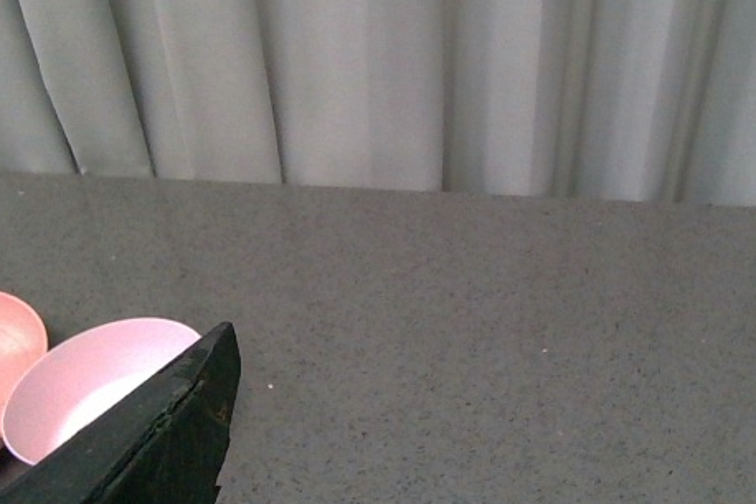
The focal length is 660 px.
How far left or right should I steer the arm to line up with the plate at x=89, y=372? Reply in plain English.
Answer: I'd say 9.9 inches left.
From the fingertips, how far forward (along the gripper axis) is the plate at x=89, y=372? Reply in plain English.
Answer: It's 9.9 inches.
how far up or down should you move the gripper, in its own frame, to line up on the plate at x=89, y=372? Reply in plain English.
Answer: That's 10.4 inches down, gripper frame.
